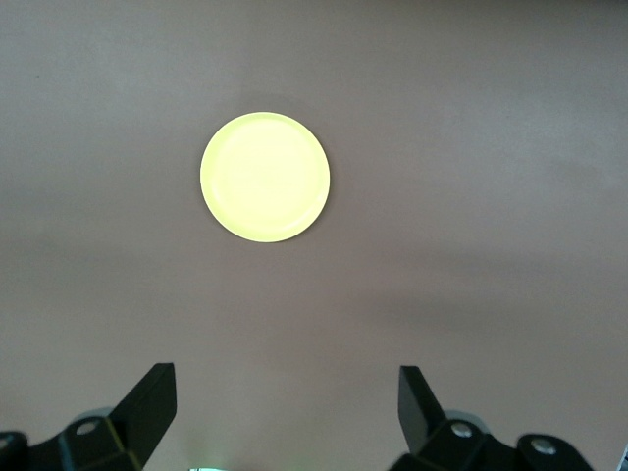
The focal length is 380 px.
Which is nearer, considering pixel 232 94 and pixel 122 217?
pixel 232 94

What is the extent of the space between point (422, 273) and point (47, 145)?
59.0 cm

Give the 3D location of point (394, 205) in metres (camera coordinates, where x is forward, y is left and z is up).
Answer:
(0.573, -0.118, 0.047)

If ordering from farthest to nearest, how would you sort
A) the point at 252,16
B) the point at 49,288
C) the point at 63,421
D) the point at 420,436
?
the point at 63,421 > the point at 49,288 > the point at 252,16 > the point at 420,436

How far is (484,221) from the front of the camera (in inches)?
22.84

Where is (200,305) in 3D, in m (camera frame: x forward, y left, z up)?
(0.603, 0.184, -0.109)

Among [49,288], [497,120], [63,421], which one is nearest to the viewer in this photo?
[497,120]

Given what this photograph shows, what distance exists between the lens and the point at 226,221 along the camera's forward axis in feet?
1.861

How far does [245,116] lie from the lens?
0.534 meters

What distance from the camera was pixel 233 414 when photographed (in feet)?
2.120

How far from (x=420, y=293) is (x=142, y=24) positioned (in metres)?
0.561

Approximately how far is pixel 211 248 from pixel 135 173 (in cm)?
15.5

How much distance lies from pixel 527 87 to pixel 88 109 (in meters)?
0.626

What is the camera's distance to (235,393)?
2.093 feet

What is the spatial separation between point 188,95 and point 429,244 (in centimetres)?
41.6

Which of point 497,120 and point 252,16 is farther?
point 497,120

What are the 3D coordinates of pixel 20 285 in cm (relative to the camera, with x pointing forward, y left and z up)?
(58.9, 46.5, -7.5)

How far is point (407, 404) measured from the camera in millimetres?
135

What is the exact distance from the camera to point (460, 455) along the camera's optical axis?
9.5cm

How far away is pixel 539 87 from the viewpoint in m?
0.539

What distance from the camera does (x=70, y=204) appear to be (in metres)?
0.564

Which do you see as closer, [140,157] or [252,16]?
[252,16]

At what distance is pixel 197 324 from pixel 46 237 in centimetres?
26.3
